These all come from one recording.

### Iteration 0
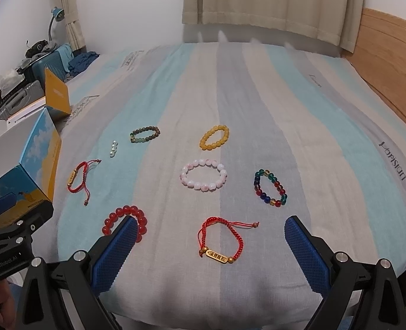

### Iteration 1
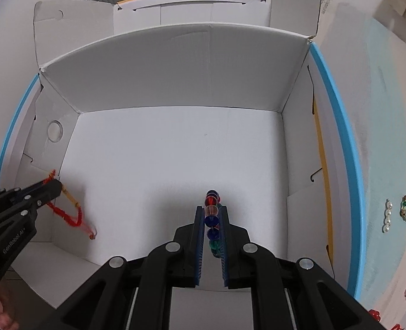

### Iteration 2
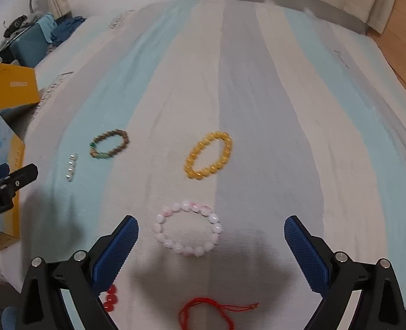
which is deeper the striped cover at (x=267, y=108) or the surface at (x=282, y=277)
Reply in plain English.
The striped cover at (x=267, y=108) is further.
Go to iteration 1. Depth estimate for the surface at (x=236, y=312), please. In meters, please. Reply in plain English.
Approximately 0.149 m.
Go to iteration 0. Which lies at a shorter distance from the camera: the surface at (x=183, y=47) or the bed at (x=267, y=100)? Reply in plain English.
The closer one is the bed at (x=267, y=100).
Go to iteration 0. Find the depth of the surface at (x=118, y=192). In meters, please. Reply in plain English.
The camera is 0.291 m from the surface at (x=118, y=192).
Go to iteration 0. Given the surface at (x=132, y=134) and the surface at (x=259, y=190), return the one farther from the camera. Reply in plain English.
The surface at (x=132, y=134), by depth.
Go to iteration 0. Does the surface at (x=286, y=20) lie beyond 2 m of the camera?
no
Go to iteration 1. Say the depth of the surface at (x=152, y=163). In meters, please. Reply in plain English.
About 0.212 m from the camera.
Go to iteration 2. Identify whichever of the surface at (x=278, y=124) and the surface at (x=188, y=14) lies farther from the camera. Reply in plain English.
The surface at (x=188, y=14) sits farther back.
